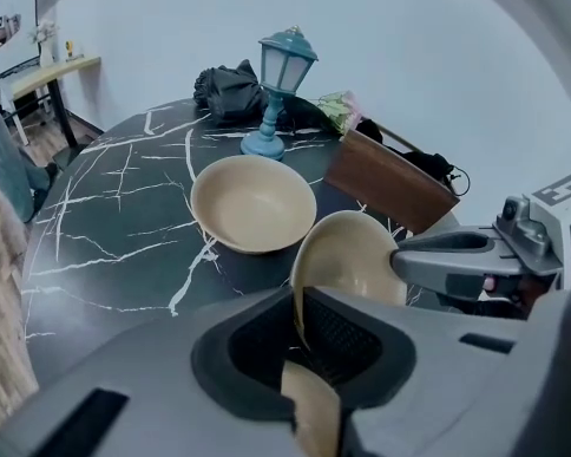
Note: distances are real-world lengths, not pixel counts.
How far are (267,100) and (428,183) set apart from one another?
0.35m

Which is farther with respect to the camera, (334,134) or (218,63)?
(218,63)

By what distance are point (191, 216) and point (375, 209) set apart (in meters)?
0.27

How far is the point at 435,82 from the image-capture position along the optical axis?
0.30 metres

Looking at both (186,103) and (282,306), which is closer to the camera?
(282,306)

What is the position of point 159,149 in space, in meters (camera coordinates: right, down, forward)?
(-0.193, -0.114, 0.223)

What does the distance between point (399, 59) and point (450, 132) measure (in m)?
0.28

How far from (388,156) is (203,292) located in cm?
26.5

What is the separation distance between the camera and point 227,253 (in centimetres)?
17.5

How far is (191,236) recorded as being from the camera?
0.17 meters

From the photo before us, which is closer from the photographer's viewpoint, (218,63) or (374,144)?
(374,144)

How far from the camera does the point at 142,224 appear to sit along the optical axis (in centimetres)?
16.2

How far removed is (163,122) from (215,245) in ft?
0.91

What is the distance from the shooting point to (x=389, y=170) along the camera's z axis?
0.22 metres

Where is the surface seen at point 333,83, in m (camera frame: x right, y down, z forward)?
(0.143, -0.436, 0.420)

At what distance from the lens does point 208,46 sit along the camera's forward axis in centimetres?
41.6

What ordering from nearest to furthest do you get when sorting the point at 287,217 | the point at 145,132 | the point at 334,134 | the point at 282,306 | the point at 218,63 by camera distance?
the point at 282,306 < the point at 287,217 < the point at 145,132 < the point at 334,134 < the point at 218,63

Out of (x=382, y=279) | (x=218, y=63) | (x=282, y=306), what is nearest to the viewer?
(x=282, y=306)

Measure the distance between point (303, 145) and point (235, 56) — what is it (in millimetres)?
475

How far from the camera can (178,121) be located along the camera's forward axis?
0.27 meters

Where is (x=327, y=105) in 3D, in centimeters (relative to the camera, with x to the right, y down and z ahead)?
(10.2, -29.8, 36.4)

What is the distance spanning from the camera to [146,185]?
186 millimetres

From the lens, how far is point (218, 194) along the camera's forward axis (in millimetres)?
182
